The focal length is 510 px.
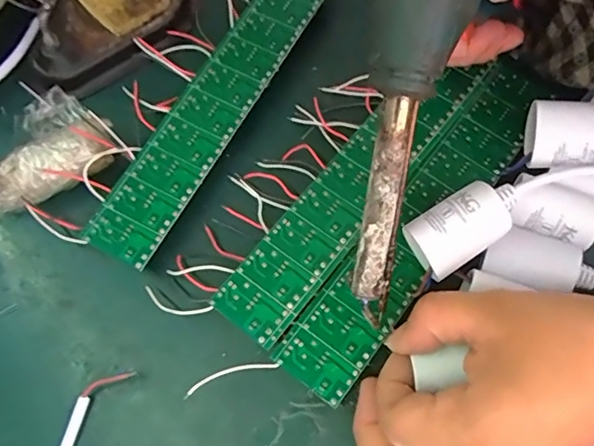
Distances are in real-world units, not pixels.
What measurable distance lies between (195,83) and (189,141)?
0.036 m

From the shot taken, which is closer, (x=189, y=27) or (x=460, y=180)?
(x=460, y=180)

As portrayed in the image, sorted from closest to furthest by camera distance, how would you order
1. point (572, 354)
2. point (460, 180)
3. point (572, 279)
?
point (572, 354) → point (572, 279) → point (460, 180)

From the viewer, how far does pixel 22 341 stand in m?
0.268

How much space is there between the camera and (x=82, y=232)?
0.880ft

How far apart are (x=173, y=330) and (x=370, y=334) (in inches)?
3.86

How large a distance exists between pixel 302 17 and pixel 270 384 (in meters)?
0.208

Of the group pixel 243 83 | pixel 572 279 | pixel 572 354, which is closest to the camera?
pixel 572 354

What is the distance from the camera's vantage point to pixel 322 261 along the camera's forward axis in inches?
9.61

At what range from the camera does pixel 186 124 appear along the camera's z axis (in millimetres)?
287

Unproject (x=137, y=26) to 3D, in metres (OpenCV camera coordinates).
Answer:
(-0.092, -0.114, 0.313)

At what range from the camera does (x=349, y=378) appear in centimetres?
22.9

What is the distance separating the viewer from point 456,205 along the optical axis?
0.219 m

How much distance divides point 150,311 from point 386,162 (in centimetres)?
14.5

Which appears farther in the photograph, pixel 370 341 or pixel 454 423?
pixel 370 341

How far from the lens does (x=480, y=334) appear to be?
19.1 cm

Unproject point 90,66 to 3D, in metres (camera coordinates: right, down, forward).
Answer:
(-0.118, -0.090, 0.313)

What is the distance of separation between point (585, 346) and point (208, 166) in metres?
0.198

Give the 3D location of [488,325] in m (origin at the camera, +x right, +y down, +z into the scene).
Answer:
(0.074, 0.040, 0.189)

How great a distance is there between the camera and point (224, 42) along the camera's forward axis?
30.3cm

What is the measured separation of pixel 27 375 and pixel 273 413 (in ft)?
0.404

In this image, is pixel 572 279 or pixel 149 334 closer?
pixel 572 279

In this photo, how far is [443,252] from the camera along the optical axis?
0.717ft
